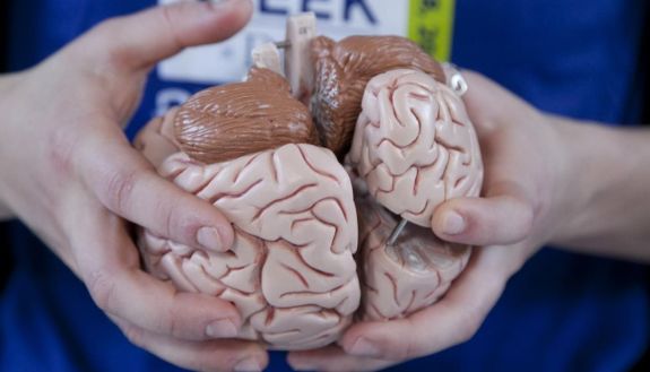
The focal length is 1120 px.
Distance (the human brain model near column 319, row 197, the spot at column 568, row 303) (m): 0.255
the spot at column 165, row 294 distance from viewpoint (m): 0.472
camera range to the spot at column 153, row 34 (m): 0.545
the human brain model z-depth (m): 0.457
